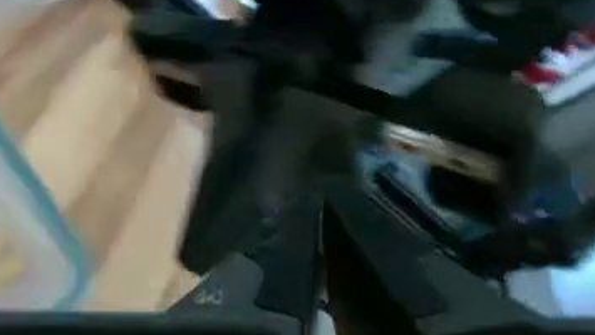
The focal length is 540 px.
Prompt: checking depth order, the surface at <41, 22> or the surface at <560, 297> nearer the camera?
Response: The surface at <41, 22>.

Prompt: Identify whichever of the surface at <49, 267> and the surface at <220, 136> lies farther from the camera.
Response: The surface at <49, 267>.

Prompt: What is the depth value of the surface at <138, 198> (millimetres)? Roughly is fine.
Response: 441 millimetres.

